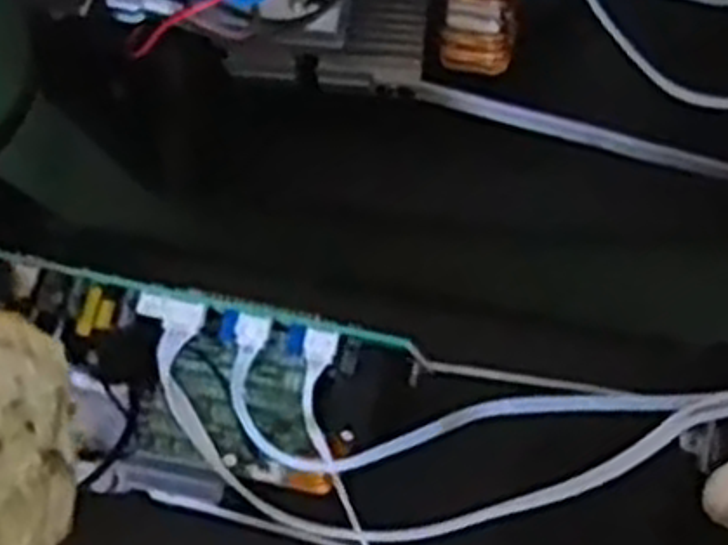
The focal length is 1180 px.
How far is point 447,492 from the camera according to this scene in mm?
507

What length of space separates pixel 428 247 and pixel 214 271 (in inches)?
4.02

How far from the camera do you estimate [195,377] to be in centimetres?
39.8

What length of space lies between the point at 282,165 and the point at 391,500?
0.551ft

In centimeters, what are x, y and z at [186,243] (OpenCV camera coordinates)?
(-8.2, -1.4, 55.8)

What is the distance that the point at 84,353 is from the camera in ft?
1.466

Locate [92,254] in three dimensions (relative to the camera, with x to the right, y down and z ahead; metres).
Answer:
(-0.121, -0.009, 0.541)

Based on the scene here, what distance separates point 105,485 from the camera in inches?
17.42

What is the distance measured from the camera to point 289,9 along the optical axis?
1.530 feet

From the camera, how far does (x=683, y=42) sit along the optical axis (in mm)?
573

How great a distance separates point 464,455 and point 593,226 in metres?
0.136

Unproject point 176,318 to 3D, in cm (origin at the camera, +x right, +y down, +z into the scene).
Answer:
(-6.0, 1.4, 38.9)

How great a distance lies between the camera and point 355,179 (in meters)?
0.579

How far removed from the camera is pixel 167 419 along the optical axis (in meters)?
0.398

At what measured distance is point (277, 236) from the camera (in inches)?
22.05
